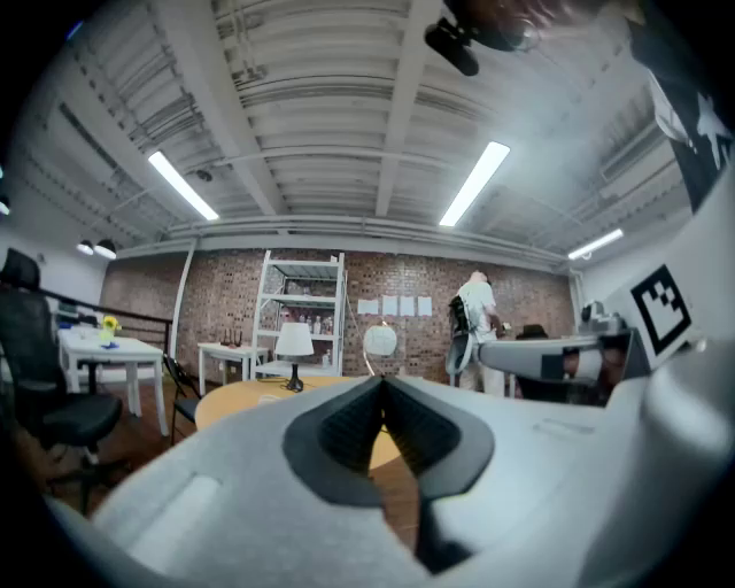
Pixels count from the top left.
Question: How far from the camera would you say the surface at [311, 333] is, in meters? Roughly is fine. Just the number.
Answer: 1.74

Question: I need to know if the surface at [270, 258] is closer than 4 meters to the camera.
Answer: Yes.

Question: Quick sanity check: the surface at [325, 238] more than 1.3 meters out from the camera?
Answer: Yes.

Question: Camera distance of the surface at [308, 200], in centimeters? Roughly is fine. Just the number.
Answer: 212

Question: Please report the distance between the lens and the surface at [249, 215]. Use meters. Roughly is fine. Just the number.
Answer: 2.25

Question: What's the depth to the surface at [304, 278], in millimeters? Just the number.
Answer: 2296

